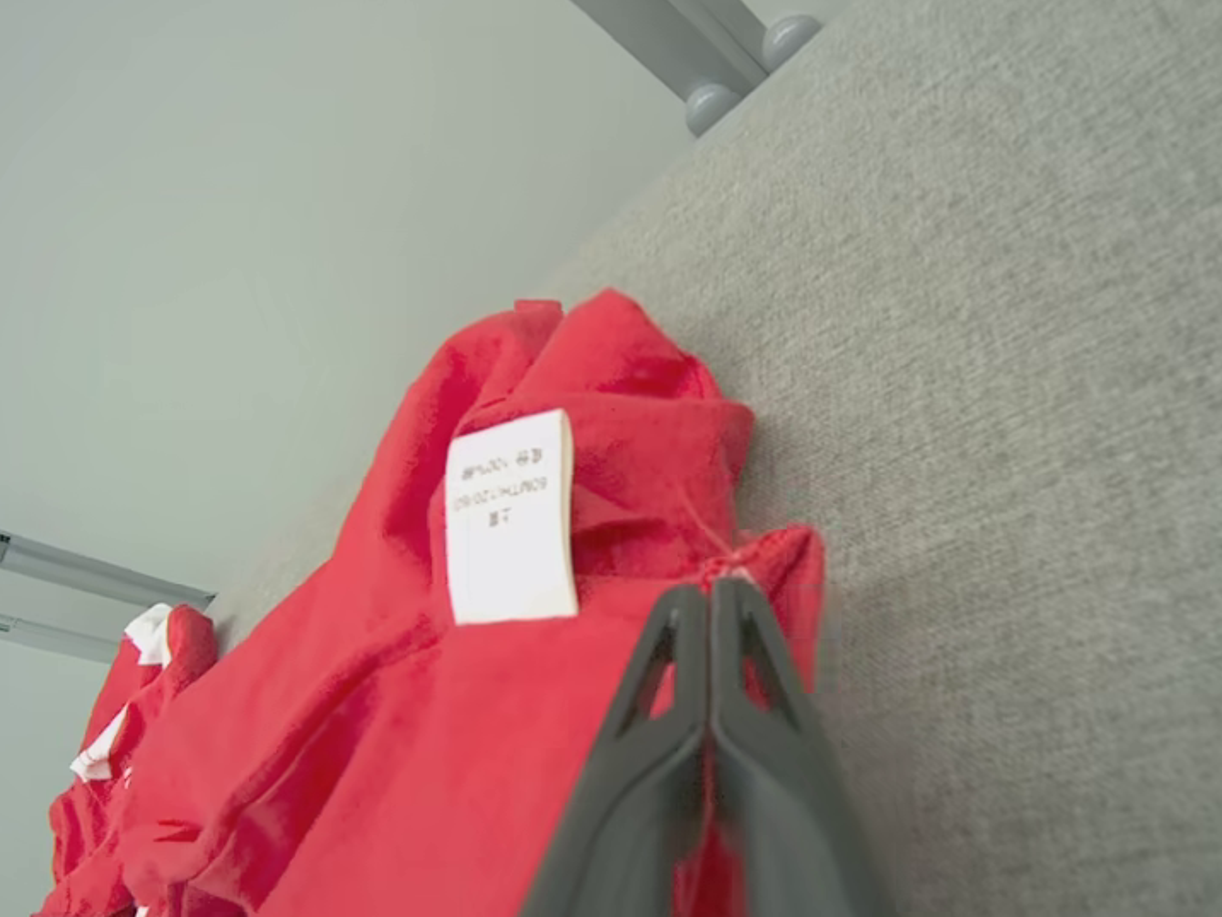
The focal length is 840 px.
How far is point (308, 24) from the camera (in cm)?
53.2
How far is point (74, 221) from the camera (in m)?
0.659
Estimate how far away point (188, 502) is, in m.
1.002
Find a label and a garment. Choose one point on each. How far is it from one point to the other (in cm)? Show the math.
Label: pixel (507, 477), depth ≈ 13.4 cm
Garment: pixel (362, 759), depth ≈ 16.8 cm
Difference across the image ≈ 6.5 cm
Depth difference = 16.8 − 13.4 = 3.4 cm
Distance = √(difference across the image² + depth difference²) = √(6.5² + 3.4²) = 7.3 cm
